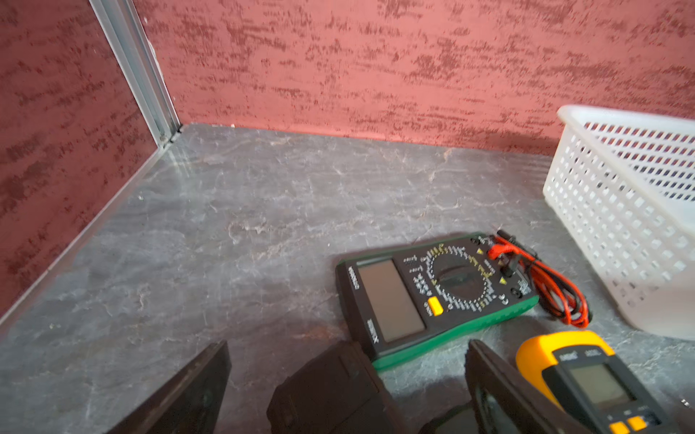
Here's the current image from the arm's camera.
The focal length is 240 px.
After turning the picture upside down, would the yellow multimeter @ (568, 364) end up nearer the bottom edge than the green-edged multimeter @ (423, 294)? No
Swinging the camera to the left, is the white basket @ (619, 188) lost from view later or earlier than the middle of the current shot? Earlier
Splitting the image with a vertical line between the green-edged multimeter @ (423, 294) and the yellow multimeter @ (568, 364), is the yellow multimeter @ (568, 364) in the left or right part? Right
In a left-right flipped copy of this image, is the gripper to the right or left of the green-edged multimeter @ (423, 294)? Right
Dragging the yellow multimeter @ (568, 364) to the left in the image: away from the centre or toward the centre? Toward the centre
